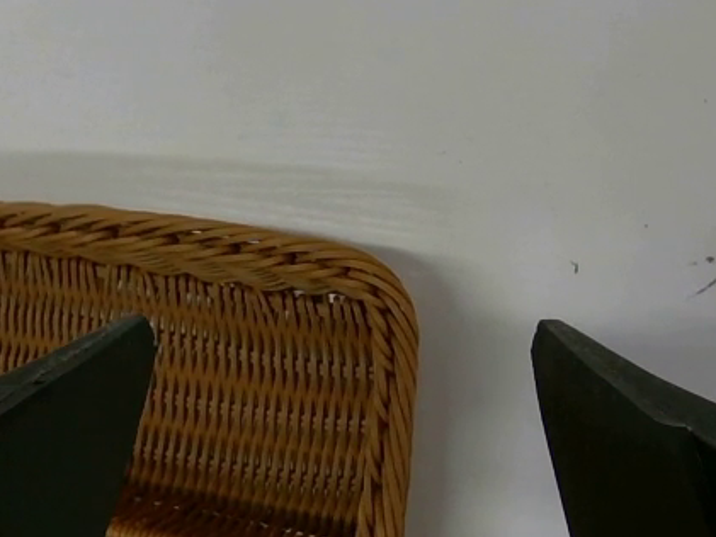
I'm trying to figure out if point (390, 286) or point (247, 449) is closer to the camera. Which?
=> point (390, 286)
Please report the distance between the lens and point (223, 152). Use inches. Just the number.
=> 13.3
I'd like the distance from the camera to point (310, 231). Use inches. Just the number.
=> 12.7
